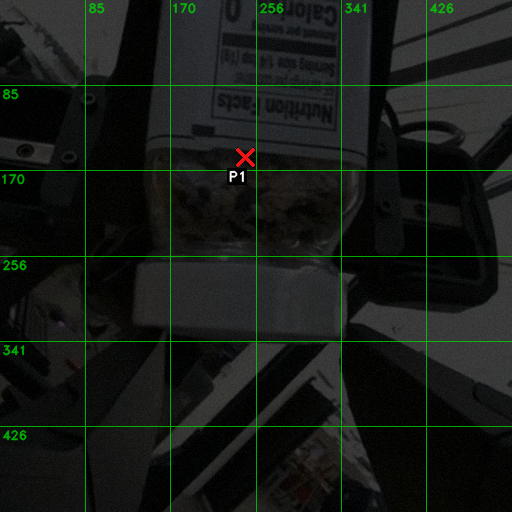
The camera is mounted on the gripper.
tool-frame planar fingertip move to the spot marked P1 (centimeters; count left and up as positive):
[0.4, 4.4]
